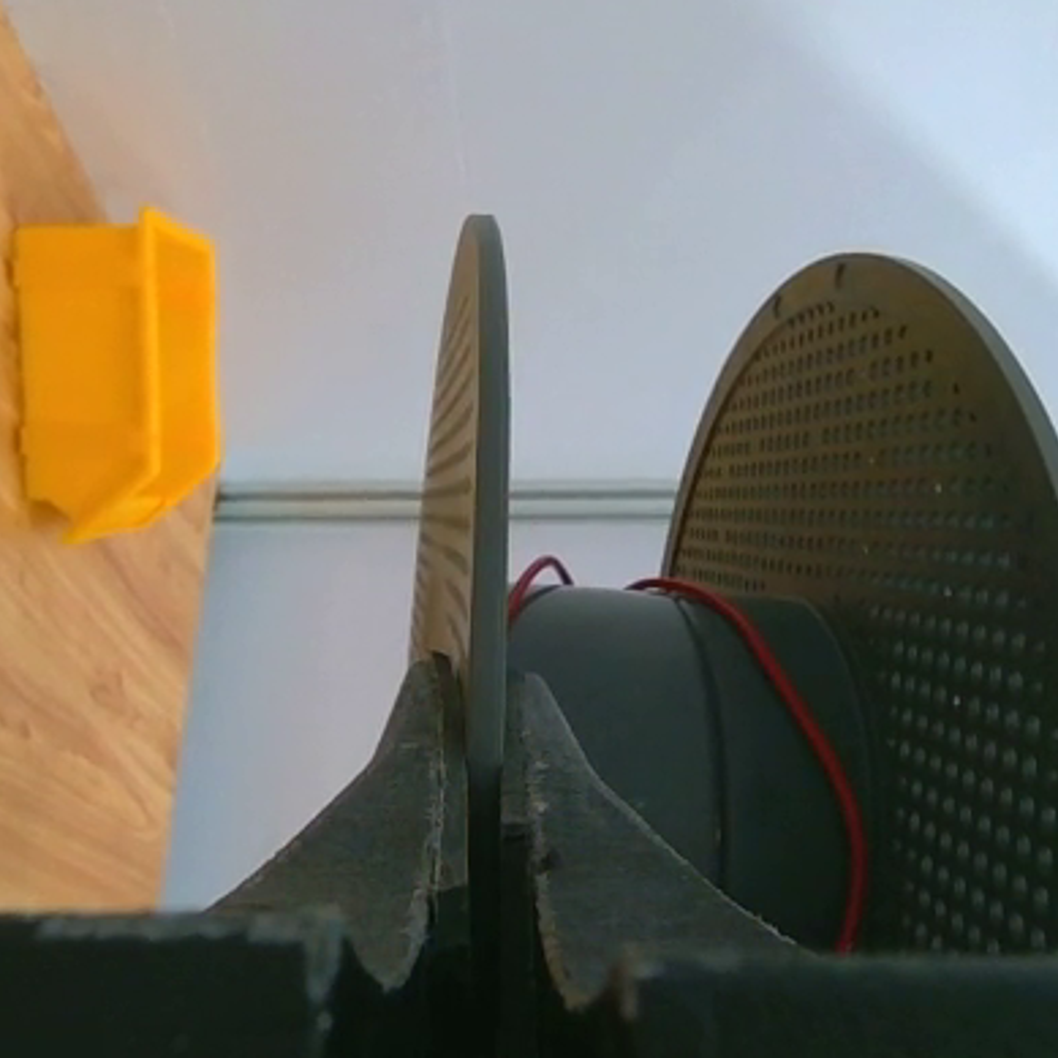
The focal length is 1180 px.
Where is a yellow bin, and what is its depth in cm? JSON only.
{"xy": [118, 289], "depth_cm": 62.2}
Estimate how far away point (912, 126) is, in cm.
69.6
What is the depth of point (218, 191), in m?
0.74
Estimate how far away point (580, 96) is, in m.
0.68
